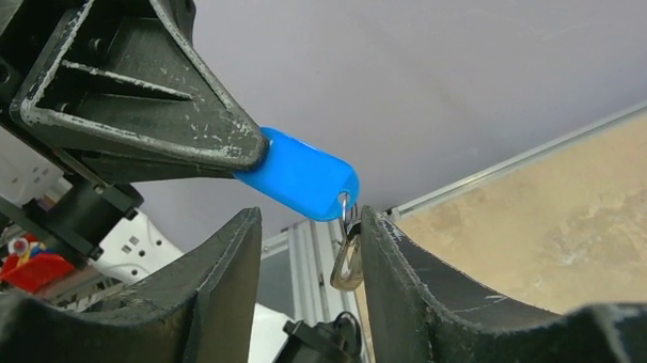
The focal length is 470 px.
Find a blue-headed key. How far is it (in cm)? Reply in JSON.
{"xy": [301, 175], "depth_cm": 15.0}
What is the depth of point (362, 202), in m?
0.75
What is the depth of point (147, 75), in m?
0.17
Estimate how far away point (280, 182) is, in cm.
15.1
